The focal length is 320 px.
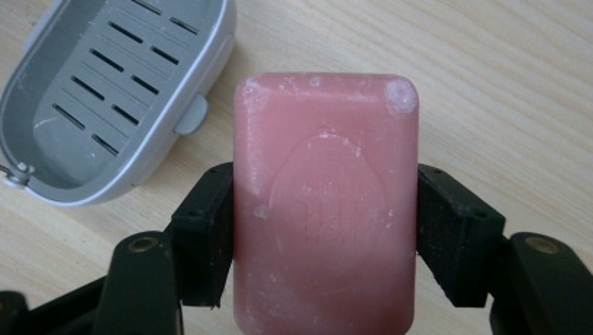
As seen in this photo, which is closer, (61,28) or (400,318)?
(400,318)

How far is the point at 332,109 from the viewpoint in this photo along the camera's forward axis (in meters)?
0.081

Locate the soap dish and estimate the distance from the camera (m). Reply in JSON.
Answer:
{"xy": [163, 109], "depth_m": 0.129}

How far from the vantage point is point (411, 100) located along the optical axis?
8.1 cm

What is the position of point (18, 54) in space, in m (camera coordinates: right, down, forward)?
(-0.164, -0.067, 0.184)

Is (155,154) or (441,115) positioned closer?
(155,154)

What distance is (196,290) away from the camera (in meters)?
0.073

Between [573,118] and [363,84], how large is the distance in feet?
0.586

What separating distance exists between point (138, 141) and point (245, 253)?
0.076m

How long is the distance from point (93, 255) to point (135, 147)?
93 mm

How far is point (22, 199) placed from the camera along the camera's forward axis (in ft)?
0.594

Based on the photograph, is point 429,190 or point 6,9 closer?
point 429,190

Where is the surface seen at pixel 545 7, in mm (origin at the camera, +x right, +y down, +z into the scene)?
(149, -95, 187)

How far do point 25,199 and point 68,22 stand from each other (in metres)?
0.106

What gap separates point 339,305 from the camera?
3.28 inches

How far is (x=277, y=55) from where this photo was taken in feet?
0.607

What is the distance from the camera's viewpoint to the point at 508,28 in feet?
0.611

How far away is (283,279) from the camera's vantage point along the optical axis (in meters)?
0.084
